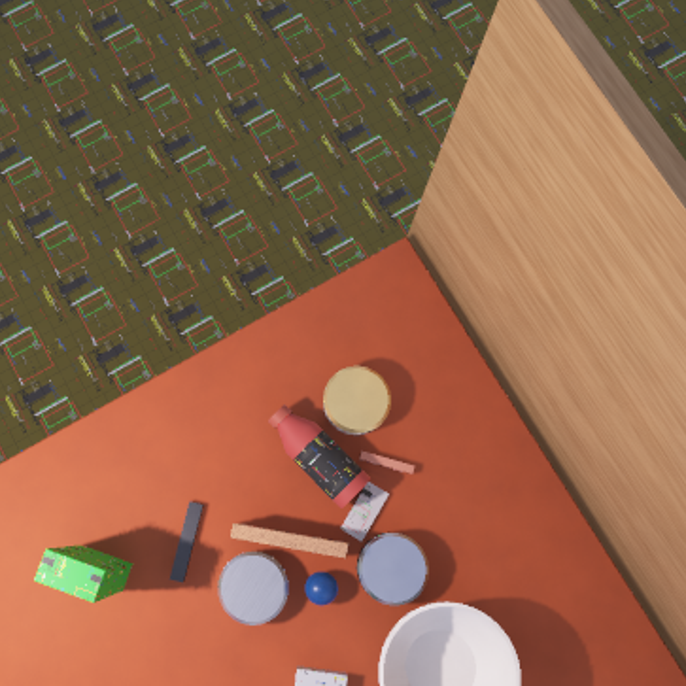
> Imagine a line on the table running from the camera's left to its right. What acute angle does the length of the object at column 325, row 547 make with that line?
about 9 deg
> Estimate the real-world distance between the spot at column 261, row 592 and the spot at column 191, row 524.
about 4.8 inches
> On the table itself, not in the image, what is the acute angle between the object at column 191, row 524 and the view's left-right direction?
about 77 deg
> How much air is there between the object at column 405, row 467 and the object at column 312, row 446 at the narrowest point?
about 0.5 inches
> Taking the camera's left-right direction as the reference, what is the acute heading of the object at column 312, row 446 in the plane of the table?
about 45 deg
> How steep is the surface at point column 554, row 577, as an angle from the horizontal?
about 0 deg
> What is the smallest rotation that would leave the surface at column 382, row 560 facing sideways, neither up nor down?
about 90 deg
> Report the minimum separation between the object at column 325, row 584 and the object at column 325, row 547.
about 0.8 inches
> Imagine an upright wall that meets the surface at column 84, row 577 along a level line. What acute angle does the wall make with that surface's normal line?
about 1 deg
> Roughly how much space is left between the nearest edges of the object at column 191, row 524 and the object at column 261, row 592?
about 1.7 inches
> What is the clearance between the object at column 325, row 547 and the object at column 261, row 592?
about 0.5 inches
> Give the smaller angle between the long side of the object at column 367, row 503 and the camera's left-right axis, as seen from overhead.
about 59 deg
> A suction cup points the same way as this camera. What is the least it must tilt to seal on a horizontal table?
about 12 deg
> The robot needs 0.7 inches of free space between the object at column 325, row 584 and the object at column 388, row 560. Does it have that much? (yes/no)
yes
